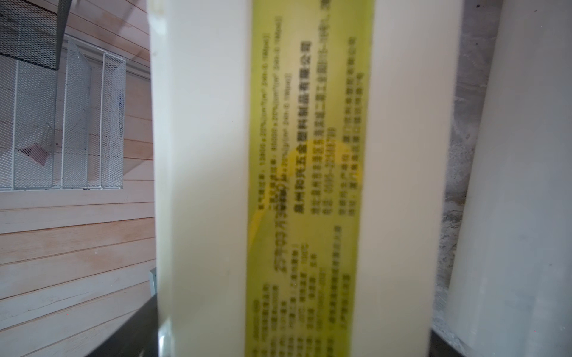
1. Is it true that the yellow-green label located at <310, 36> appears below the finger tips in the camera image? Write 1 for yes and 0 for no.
0
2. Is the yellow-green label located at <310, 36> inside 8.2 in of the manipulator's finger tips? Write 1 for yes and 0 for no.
1
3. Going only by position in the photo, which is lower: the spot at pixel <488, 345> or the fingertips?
the spot at pixel <488, 345>
